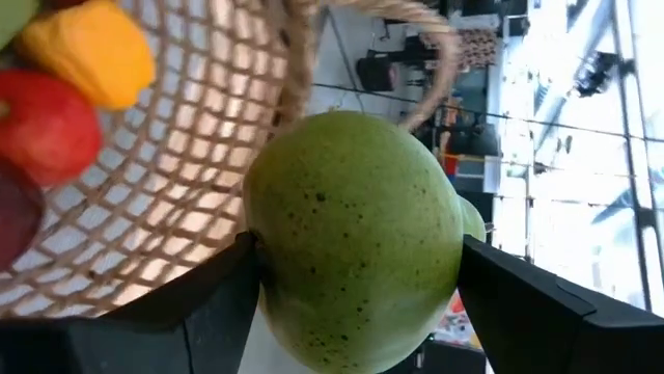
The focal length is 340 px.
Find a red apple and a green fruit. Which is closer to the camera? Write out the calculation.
Red apple: at (49, 124), depth ≈ 21.2 cm
Green fruit: at (354, 211), depth ≈ 8.7 cm
Comparison: 8.7 < 21.2
Closer: green fruit
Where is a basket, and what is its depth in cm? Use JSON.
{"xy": [146, 216], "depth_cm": 28.1}
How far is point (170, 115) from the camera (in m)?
0.315
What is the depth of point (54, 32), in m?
0.215
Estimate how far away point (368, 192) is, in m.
0.088
